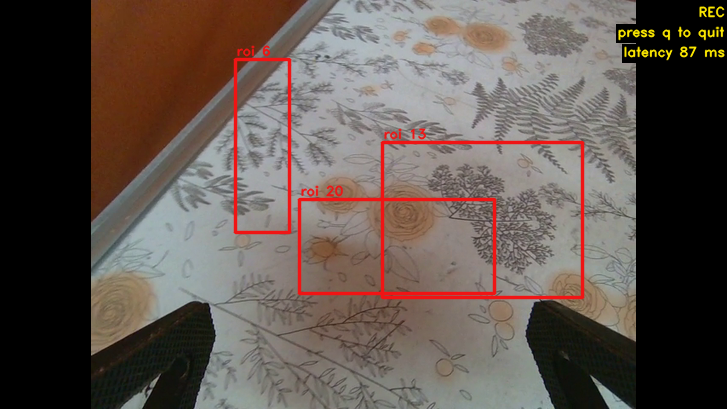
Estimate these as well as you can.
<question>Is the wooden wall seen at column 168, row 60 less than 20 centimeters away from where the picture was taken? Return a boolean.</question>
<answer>False</answer>
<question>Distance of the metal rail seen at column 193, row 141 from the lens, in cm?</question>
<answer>25.4 centimeters.</answer>
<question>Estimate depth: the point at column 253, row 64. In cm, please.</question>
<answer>34.7 centimeters.</answer>
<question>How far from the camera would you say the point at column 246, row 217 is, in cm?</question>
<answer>20.6 centimeters.</answer>
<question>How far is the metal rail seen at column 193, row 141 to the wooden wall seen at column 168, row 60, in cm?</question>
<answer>7.3 centimeters.</answer>
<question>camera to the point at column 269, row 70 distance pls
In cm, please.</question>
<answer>28.3 centimeters.</answer>
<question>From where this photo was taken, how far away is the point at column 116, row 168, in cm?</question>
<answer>25.6 centimeters.</answer>
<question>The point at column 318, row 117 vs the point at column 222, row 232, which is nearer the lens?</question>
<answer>The point at column 222, row 232.</answer>
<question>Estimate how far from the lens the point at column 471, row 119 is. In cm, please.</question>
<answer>24.4 centimeters.</answer>
